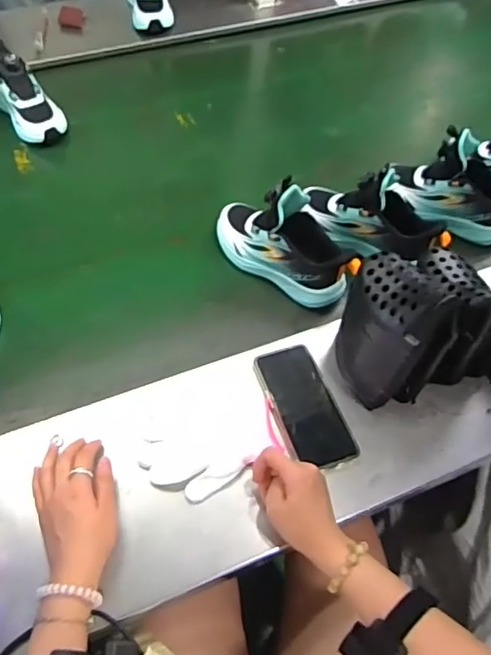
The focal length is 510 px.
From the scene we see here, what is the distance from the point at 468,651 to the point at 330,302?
1.424 feet

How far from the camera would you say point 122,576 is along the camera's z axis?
1.707 feet

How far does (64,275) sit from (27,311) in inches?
2.99

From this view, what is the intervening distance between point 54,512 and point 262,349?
1.112 ft

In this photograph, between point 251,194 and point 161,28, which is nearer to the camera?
point 251,194

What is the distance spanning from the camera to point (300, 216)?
0.751m

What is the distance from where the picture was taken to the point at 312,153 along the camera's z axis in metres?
0.965

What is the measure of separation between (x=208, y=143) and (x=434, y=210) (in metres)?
0.439

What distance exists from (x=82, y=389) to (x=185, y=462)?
17.2cm

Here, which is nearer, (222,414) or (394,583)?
(394,583)

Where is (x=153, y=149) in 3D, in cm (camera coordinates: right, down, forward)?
(-18.0, -34.8, 99.9)

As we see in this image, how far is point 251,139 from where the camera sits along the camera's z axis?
1.008 m

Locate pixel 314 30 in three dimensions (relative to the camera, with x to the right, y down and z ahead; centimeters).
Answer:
(16.2, -70.4, 124.6)

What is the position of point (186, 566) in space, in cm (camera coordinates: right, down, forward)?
(-6.3, 25.3, 53.4)

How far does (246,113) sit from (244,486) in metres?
0.765

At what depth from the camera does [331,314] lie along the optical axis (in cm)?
74.8

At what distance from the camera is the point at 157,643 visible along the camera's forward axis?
52.2 centimetres

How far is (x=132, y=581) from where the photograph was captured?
20.45 inches

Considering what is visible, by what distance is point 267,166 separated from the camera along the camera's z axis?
38.07 inches

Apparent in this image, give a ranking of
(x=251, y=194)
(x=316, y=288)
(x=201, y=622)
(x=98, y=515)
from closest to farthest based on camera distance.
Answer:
(x=98, y=515) → (x=201, y=622) → (x=316, y=288) → (x=251, y=194)

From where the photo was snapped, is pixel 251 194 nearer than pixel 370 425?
No

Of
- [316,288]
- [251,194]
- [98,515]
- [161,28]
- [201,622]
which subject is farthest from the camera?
[161,28]

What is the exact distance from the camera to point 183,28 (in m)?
1.250
